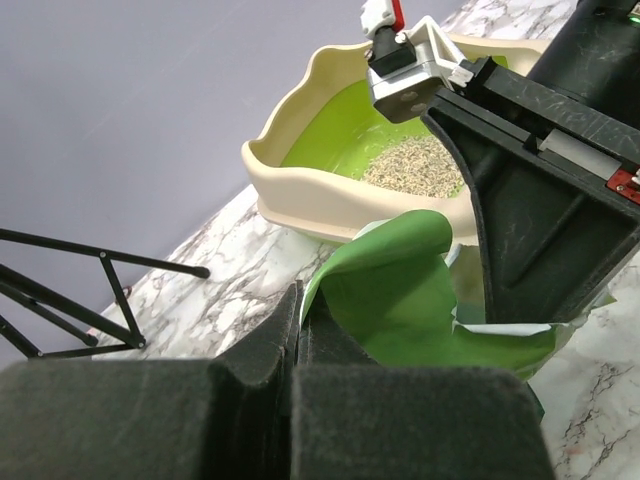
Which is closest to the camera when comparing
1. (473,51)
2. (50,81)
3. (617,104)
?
(617,104)

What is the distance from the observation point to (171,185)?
69.2 centimetres

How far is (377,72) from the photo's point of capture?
215 millimetres

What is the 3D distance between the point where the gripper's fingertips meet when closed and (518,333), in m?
0.09

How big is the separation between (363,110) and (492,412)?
620mm

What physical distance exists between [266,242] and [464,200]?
0.35 metres

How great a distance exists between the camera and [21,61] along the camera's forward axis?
0.52m

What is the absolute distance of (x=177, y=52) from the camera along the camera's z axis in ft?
1.94

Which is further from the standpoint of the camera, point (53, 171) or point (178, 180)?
point (178, 180)

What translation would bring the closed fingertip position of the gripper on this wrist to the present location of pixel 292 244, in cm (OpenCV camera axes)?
(-3.8, -1.9, 42.2)

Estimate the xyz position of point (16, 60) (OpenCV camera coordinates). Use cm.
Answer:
(-40.7, -24.5, 51.6)

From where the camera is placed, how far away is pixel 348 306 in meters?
0.14

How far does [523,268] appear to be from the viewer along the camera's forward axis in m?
0.17

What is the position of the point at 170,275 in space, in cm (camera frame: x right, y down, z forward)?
(-27.1, 5.5, 69.6)

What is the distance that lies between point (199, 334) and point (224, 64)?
42.5cm

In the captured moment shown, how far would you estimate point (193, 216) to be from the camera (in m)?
0.74

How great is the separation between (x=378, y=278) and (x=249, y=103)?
2.004ft

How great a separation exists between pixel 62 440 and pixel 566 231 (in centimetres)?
17.4

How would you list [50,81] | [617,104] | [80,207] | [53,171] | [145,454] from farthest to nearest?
[80,207] > [53,171] > [50,81] > [617,104] > [145,454]

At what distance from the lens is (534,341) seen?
0.521 ft

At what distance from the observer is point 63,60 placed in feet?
1.76

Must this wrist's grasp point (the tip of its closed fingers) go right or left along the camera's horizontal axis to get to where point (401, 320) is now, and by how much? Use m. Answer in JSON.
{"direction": "right", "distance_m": 0.037}

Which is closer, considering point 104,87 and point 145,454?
point 145,454

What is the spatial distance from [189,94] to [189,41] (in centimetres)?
7.8

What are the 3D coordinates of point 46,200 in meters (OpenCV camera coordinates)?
(-0.441, -0.071, 0.619)

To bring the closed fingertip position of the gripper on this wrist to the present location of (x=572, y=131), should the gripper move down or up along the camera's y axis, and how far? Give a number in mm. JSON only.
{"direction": "up", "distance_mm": 61}
